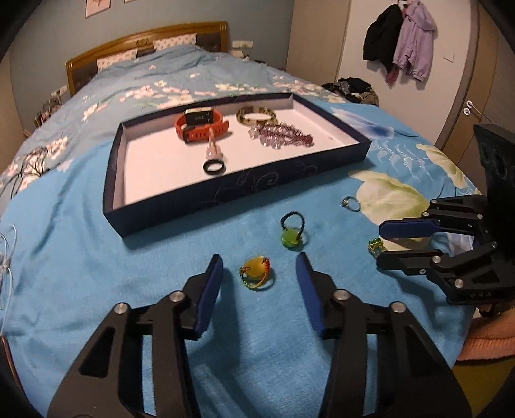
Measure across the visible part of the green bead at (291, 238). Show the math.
Physical size ≈ 1.5 cm
Opposite edges: (291, 227), (291, 247)
Apparent size = 247 − 227 = 20 px
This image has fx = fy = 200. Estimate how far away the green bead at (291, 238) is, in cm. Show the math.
Distance = focal length × physical size ÷ apparent size = 200 × 1.5 ÷ 20 = 15.0 cm
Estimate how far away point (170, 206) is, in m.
0.143
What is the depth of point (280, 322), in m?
0.110
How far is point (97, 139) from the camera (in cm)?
33.7
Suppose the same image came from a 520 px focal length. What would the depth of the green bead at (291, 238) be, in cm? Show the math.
Distance = focal length × physical size ÷ apparent size = 520 × 1.5 ÷ 20 = 39.0 cm
